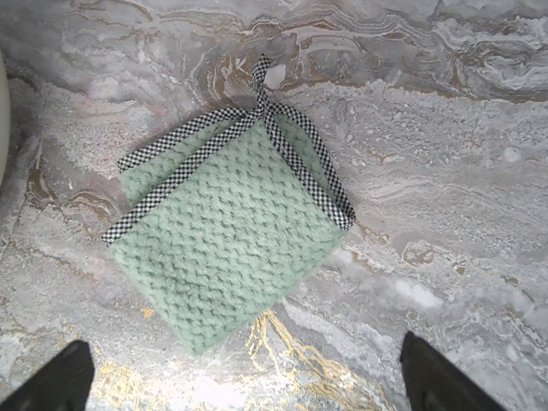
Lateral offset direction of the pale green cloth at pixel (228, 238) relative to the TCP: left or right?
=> Left
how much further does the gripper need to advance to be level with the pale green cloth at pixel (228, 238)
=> Around 11.5cm
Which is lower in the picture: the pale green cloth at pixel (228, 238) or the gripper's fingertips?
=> The gripper's fingertips
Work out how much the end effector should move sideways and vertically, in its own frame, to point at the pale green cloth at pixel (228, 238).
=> 1.7cm to the left, 4.4cm down
